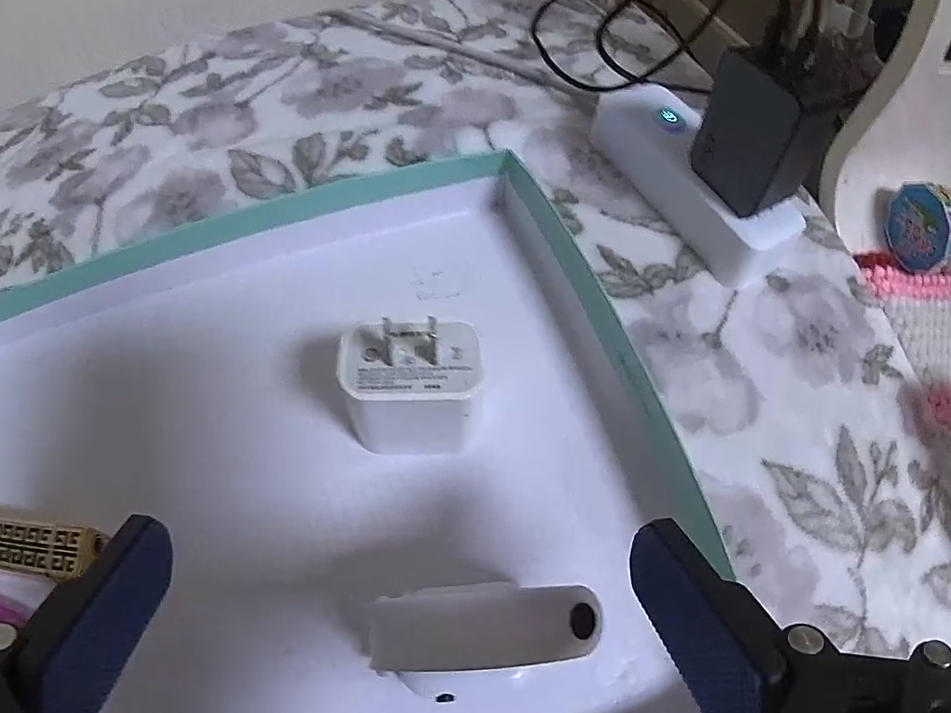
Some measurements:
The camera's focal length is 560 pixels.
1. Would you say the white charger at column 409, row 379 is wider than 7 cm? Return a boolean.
false
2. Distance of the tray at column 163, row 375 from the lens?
Close to 20.9 cm.
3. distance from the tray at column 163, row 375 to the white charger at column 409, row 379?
Approximately 11.2 cm.
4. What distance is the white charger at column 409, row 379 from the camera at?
Close to 15.2 cm.
